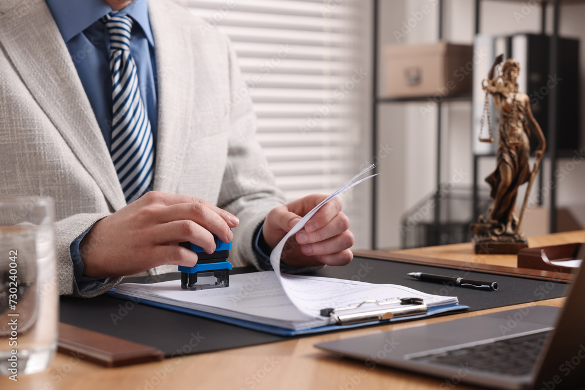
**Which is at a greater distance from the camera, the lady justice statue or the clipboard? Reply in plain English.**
Looking at the lady justice statue and the clipboard, the one further back is the lady justice statue.

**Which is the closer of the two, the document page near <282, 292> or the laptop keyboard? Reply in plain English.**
Of the two, the document page near <282, 292> and the laptop keyboard, the one nearest the camera is the laptop keyboard.

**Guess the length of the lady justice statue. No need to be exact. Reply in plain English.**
The span of the lady justice statue along its longest direction is 24 cm.

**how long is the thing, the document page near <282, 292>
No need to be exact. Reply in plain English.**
The span of the document page near <282, 292> along its longest direction is 29 cm.

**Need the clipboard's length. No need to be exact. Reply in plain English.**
The real-world length of the clipboard comes to approximately 28 cm.

